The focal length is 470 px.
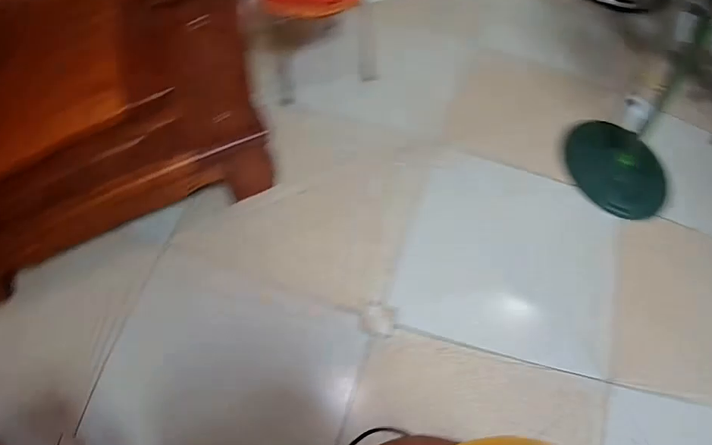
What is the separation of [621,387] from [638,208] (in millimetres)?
593

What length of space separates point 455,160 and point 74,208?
997 mm

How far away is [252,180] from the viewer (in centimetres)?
116.5

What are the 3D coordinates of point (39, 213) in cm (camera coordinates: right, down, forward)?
(-74.4, -2.7, 90.9)

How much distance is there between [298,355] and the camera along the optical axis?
38.44 inches

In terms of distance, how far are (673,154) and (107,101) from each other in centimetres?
172.2

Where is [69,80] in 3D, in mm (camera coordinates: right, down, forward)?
(-616, -301, 825)

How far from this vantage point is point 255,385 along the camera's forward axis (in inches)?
36.32

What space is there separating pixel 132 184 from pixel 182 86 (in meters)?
0.274

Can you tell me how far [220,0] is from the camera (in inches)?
31.01

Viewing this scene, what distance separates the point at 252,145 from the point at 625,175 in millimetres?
1115

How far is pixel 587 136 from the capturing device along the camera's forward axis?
1351mm

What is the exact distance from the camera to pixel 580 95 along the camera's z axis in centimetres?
145.0

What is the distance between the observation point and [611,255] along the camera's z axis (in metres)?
1.154

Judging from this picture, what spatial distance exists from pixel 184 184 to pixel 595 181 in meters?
1.160

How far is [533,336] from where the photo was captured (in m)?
1.026

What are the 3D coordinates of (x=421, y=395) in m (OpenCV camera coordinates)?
(0.132, 0.362, 0.924)

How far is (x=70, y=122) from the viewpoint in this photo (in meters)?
0.829
